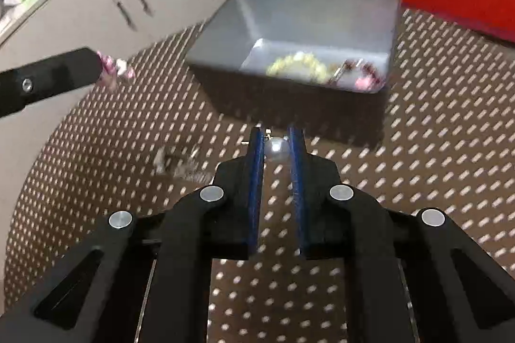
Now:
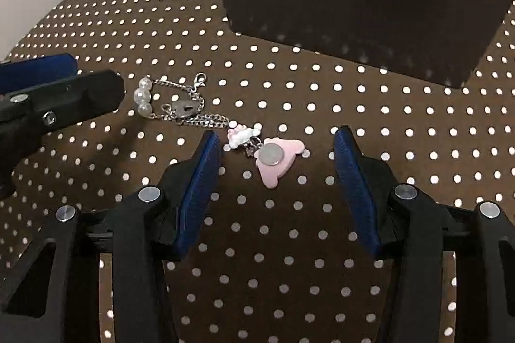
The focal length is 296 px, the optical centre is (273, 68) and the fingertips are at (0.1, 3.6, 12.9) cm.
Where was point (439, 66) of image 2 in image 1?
[357, 135]
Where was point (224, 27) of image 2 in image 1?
[212, 110]
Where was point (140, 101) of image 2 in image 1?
[157, 165]
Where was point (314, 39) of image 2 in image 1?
[270, 119]
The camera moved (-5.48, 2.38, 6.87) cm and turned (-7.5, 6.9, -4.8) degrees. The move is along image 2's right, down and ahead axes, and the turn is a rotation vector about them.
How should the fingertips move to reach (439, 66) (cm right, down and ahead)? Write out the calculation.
Match in image 1: (357, 135)
Lens distortion: too large to triangulate
Estimated depth ~ 13.0 cm
Right of the camera ~ 8.2 cm
Down from the camera ~ -0.1 cm
From the fingertips = (right, down, depth) - fingertips = (8.2, -0.1, 13.0) - (0.1, 3.6, 12.9) = (8.1, -3.7, 0.1) cm
Would closing now pinch that exact spot? no
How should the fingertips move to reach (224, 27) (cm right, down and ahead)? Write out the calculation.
Match in image 1: (212, 110)
Lens distortion: small
Corrected for the turn = (212, 110) rotated by (7.5, -6.9, 4.8) degrees = (173, 65)
Disparity in x = 173 - 224 = -51 px
Pixels from centre = 173 - 273 = -100 px
Depth = (focal length * move right - pixels from centre * move ahead) / disparity = (296 * (-5.48) - (-100) * 6.87) / (-51) = (-1622.08 - (-687)) / (-51) = -935.08 / (-51) = 18.3 cm
Right of the camera = (x - centre x) * depth / focal length = (224 - 273) * 18.3 / 296 = -3.0 cm
Down from the camera = (y - centre y) * depth / focal length = (27 - 68) * 18.3 / 296 = -2.5 cm
From the fingertips = (right, down, depth) - fingertips = (-3.0, -2.5, 18.3) - (0.1, 3.6, 12.9) = (-3.1, -6.1, 5.4) cm
Would closing now pinch that exact spot? no
